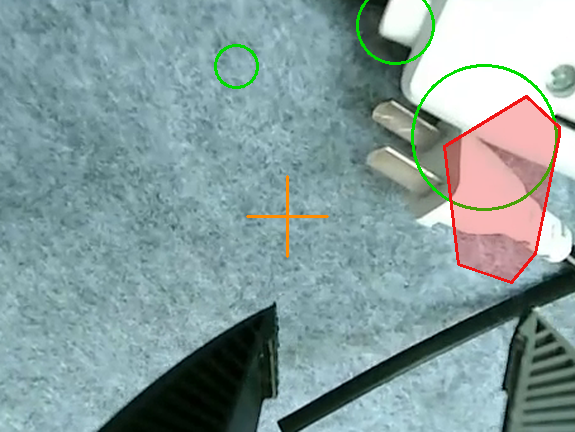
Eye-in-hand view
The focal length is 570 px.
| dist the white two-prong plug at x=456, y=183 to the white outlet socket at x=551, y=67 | 2.4 cm |
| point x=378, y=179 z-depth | 12.9 cm |
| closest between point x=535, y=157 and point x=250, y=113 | Point x=535, y=157 |
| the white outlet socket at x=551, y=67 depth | 9.2 cm |
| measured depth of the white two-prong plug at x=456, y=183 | 10.3 cm |
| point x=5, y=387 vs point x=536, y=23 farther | Point x=5, y=387 |
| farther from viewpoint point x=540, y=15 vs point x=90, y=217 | Point x=90, y=217 |
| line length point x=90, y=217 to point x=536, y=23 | 10.9 cm |
